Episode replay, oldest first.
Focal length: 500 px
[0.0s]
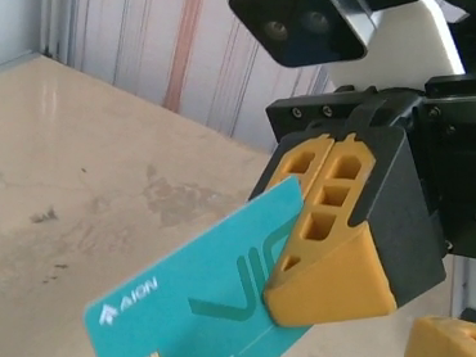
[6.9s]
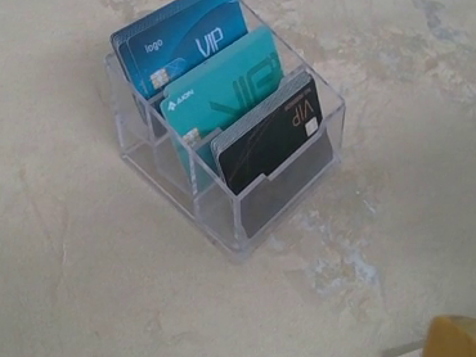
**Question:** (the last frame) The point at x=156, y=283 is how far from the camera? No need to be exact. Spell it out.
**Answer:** ten inches

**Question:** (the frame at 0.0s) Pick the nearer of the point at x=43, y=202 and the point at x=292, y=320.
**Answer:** the point at x=292, y=320

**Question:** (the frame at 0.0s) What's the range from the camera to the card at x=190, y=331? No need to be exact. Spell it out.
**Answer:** six inches

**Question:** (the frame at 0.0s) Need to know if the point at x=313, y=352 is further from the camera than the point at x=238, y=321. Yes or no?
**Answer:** yes

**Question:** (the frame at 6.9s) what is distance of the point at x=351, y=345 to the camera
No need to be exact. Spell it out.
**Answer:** eleven inches

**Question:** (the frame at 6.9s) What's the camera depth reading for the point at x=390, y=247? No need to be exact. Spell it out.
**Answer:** twelve inches

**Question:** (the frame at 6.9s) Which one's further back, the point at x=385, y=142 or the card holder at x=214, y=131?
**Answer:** the point at x=385, y=142

